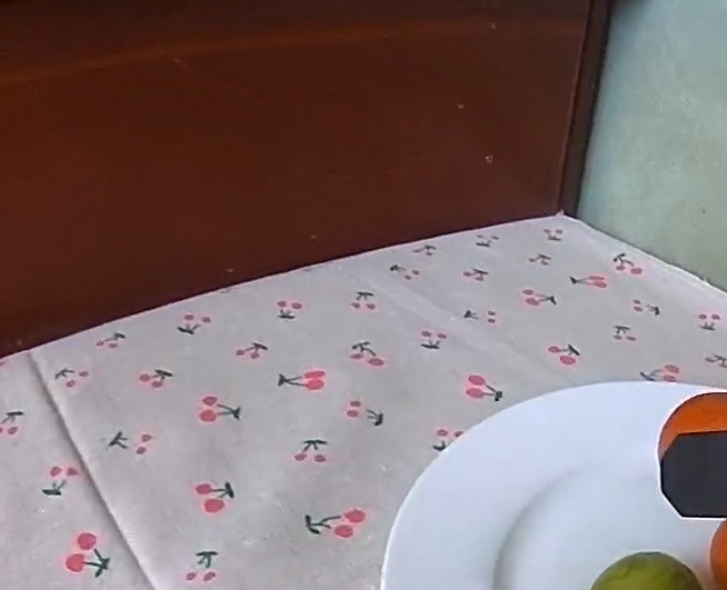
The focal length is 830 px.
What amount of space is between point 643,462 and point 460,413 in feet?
0.220

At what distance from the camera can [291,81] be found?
1.145ft

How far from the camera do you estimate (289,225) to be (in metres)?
0.380

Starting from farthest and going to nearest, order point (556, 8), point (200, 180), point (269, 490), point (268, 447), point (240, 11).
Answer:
1. point (556, 8)
2. point (200, 180)
3. point (240, 11)
4. point (268, 447)
5. point (269, 490)

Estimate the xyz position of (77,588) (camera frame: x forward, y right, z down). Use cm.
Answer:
(21.7, -8.4, 7.9)

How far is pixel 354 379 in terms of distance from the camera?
11.94 inches

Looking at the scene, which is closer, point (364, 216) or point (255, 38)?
point (255, 38)

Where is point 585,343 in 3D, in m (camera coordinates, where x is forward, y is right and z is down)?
(0.335, 0.092, 0.019)

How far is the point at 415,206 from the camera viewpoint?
0.410 meters

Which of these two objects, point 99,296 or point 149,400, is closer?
point 149,400

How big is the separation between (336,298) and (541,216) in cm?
15.6

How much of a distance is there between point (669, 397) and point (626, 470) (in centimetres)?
4.0

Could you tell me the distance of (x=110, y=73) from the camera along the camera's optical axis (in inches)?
12.18

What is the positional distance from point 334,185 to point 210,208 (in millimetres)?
60

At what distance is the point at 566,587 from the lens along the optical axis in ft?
0.708

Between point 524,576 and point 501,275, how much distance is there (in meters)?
0.186

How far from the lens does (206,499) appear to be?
0.812 feet

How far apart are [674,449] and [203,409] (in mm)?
170

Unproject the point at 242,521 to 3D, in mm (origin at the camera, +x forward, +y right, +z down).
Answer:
(239, -37, 66)

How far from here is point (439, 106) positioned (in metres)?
0.390

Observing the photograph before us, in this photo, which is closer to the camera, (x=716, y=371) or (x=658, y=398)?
(x=658, y=398)

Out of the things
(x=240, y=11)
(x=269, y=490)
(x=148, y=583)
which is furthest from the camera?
(x=240, y=11)

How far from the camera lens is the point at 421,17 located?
36.1 centimetres
